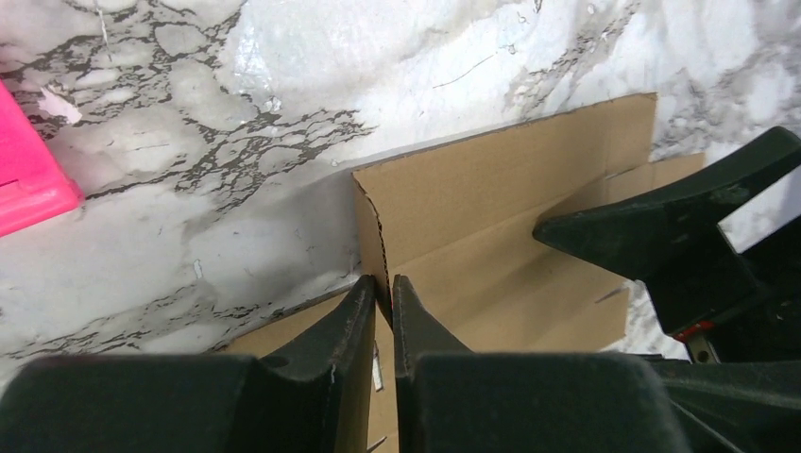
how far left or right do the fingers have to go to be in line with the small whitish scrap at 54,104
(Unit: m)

The side-to-side move that centers the gripper on the small whitish scrap at 54,104 is 0.082 metres to the left.

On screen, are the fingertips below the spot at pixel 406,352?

No.

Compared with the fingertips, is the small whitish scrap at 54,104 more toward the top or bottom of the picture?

The small whitish scrap at 54,104 is closer to the top edge than the fingertips.

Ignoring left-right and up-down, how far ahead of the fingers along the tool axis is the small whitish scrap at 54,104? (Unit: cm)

Counting only the direction the gripper points, the small whitish scrap at 54,104 is ahead of the jaw tips by 1.0 centimetres.

